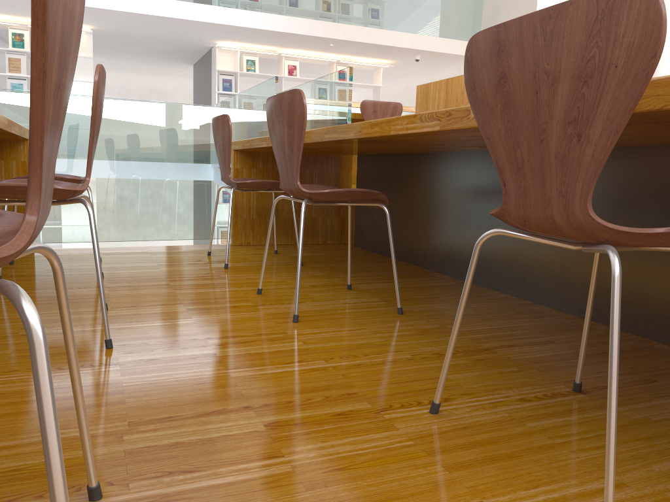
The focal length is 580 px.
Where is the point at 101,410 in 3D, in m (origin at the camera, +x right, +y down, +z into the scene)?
(-0.43, 0.30, 1.08)

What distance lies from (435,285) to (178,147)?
171cm

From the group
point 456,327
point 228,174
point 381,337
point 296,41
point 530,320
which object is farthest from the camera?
point 296,41

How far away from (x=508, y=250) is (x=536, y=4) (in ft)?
23.7

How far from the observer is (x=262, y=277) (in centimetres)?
210

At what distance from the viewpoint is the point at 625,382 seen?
1.32 meters

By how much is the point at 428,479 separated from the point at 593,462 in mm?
286

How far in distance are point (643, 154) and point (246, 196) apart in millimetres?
2225

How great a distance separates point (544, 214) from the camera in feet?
2.90

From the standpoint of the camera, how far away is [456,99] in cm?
295

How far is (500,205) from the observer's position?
2.29m

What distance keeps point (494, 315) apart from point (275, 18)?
7.04m

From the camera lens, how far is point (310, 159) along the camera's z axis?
3528mm

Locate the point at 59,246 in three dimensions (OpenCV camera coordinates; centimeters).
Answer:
(-408, -7, 860)

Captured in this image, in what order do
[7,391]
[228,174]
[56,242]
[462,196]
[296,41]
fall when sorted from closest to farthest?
[7,391]
[462,196]
[228,174]
[56,242]
[296,41]

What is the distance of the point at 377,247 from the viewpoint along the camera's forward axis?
129 inches

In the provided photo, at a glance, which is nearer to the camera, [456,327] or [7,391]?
[456,327]

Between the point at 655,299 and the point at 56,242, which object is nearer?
the point at 655,299

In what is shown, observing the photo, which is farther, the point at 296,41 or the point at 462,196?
the point at 296,41

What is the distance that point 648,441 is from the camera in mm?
1024

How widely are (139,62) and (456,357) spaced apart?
10.8m

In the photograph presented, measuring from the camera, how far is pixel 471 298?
85.4 inches

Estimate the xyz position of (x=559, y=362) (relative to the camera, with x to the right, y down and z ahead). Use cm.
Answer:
(56, 28, 145)
